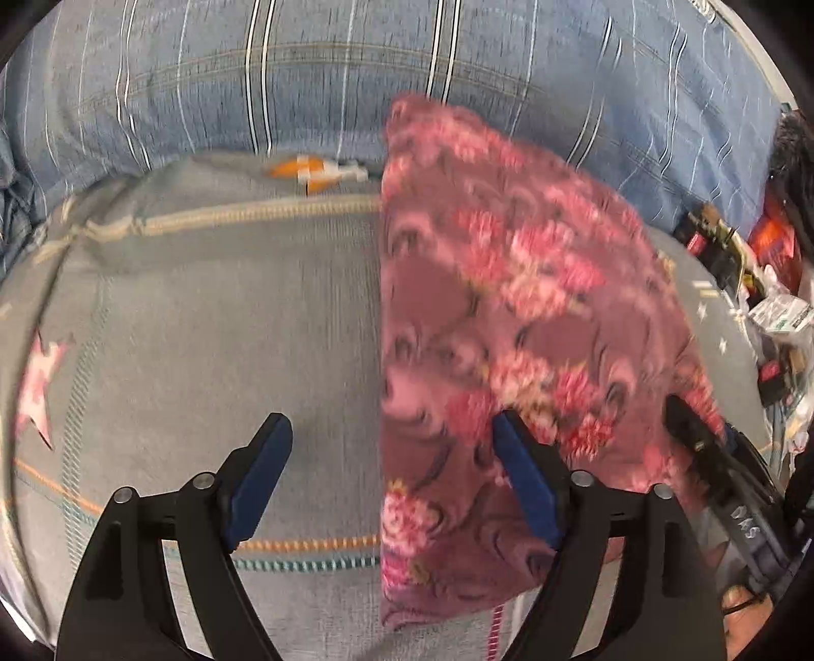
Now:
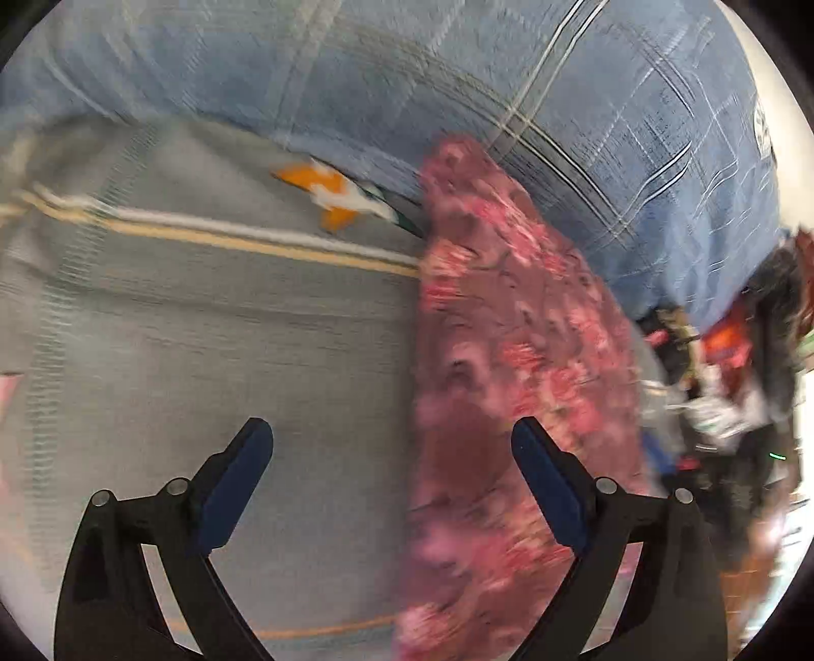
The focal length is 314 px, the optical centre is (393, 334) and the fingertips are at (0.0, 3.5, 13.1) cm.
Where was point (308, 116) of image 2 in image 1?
[282, 124]
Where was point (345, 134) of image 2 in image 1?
[315, 128]
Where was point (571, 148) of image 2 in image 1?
[504, 67]
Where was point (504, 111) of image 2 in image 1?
[427, 60]
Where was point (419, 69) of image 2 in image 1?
[345, 58]
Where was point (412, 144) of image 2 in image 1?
[367, 115]
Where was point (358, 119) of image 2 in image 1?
[319, 112]
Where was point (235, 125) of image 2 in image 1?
[229, 151]
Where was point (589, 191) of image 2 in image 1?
[543, 100]
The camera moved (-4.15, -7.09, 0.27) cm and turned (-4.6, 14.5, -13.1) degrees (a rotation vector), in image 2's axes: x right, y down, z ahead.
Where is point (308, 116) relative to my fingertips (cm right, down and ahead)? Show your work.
Match in image 1: (282, 124)
Lens distortion: too large to triangulate
Depth by eye ≈ 16.2 cm
Right of the camera ≈ -5.6 cm
Down from the camera ≈ -14.2 cm
Offset = (right, down, depth) − fingertips = (-5.6, -14.2, 16.2) − (0.0, 3.5, 13.1) = (-5.6, -17.7, 3.1) cm
Between the fingers? no
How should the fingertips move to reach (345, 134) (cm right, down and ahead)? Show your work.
Match in image 1: (315, 128)
Lens distortion: too large to triangulate
Depth by eye ≈ 17.7 cm
Right of the camera ≈ -3.2 cm
Down from the camera ≈ -13.4 cm
Offset = (right, down, depth) − fingertips = (-3.2, -13.4, 17.7) − (0.0, 3.5, 13.1) = (-3.2, -16.9, 4.6) cm
Between the fingers? no
